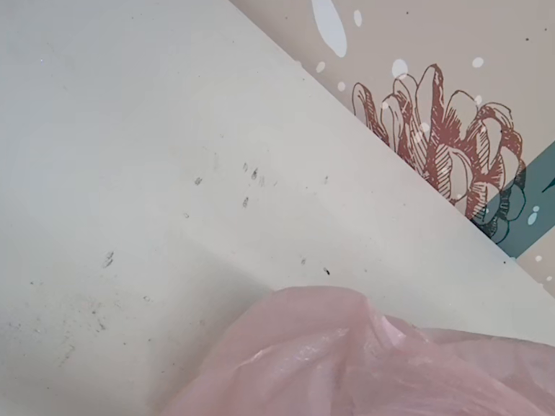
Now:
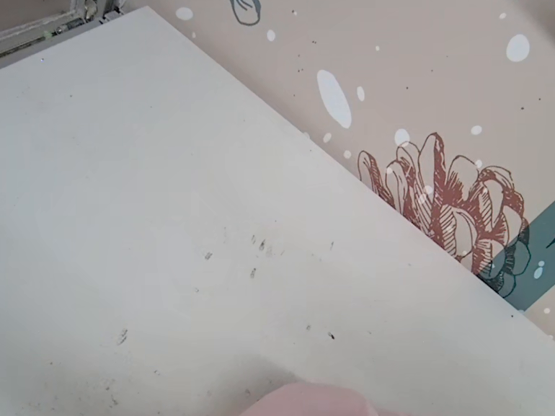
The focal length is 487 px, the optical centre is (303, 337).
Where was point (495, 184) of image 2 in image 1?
[494, 123]
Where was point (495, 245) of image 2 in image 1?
[490, 188]
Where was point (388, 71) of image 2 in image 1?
out of view
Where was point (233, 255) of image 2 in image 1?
[225, 182]
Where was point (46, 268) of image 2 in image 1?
[23, 182]
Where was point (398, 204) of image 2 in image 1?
[393, 142]
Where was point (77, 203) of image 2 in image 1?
[55, 115]
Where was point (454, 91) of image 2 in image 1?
[457, 17]
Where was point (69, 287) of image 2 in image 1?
[49, 203]
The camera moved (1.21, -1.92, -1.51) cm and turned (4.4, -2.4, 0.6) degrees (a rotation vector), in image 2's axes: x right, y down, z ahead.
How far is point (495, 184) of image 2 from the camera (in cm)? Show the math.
Match in image 1: (494, 123)
Lens distortion: small, but non-square pixels can throw off triangulation
Depth by eye ≈ 59.4 cm
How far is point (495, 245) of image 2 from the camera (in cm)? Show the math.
Match in image 1: (490, 188)
Lens distortion: small, but non-square pixels can throw off triangulation
Depth by eye ≈ 63.7 cm
